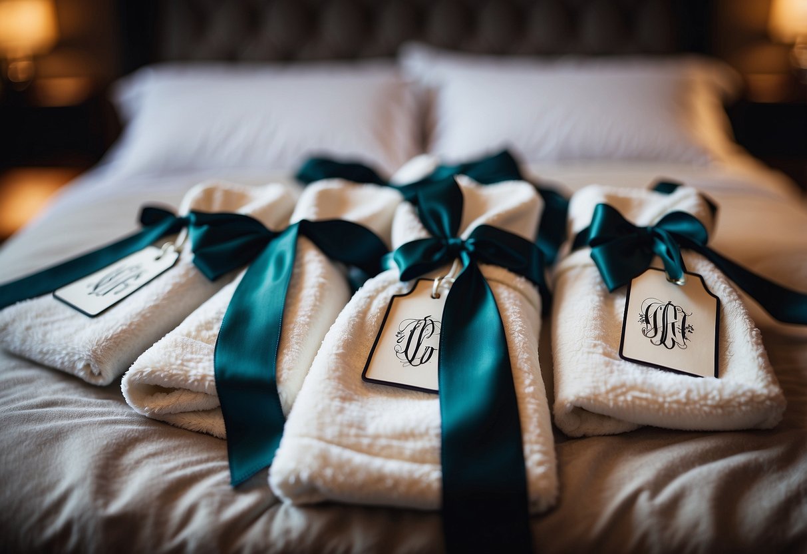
[request] At what distance from the camera does the bow knot located at (639, 244) appear in m? Digits only.
[reply] 0.665
[request] Which object lies further away from the lens, the gift tag located at (116, 280) or the rolled white towel located at (405, 421)?
[reply] gift tag
[request] Is pixel (558, 238) or pixel (428, 329) the nearer one?
[reply] pixel (428, 329)
[request] I'd like the distance from the camera to pixel (114, 435). Answer in m. Digits only.
[reply] 0.557
[request] Tell me the distance between the camera and pixel (290, 368). Answer in m. Digits only.
[reply] 0.576
